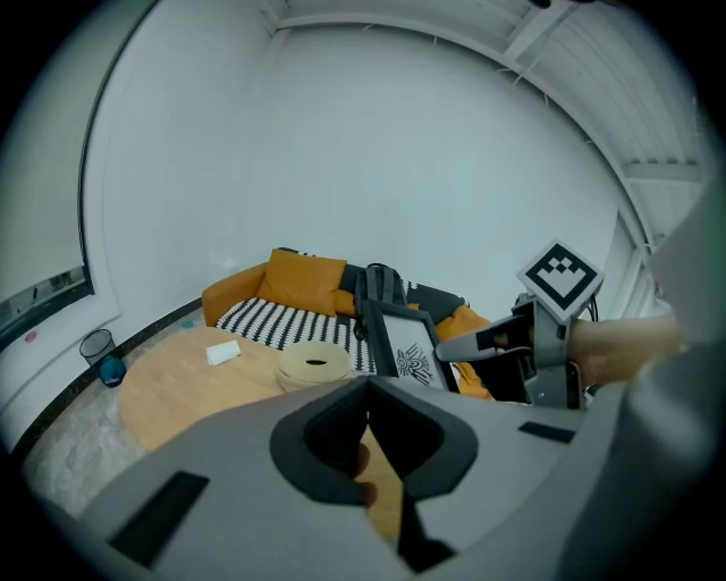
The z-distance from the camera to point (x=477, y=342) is 154 millimetres.
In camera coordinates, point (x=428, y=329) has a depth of 227 millimetres.
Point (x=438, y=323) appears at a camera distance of 1226 millimetres.
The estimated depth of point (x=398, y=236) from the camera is 1179 millimetres.
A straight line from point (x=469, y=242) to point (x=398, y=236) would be 548 millimetres long.
